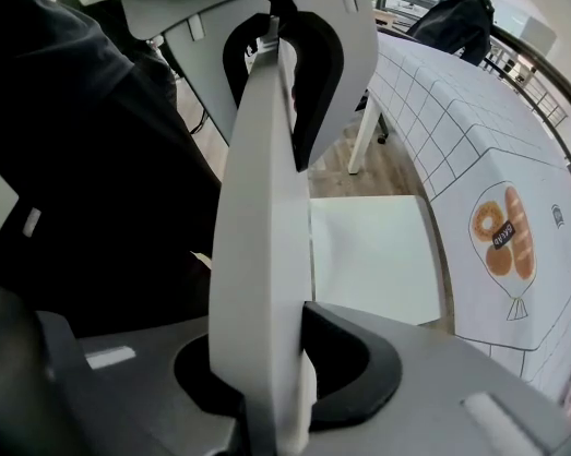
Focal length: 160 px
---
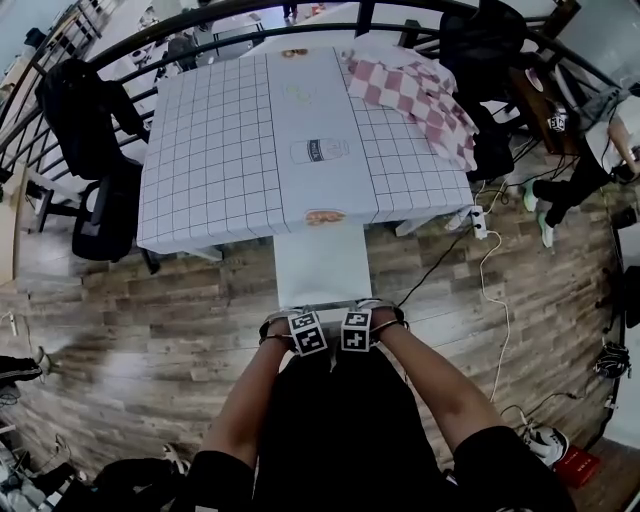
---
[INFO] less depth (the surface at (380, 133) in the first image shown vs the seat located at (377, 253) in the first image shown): The seat located at (377, 253) in the first image shown
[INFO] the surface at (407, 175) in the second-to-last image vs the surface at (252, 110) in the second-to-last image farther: The surface at (407, 175) in the second-to-last image
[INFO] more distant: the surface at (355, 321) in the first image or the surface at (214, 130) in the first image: The surface at (214, 130) in the first image
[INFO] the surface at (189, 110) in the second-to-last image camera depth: 139 centimetres
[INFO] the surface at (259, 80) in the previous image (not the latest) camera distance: 8 centimetres
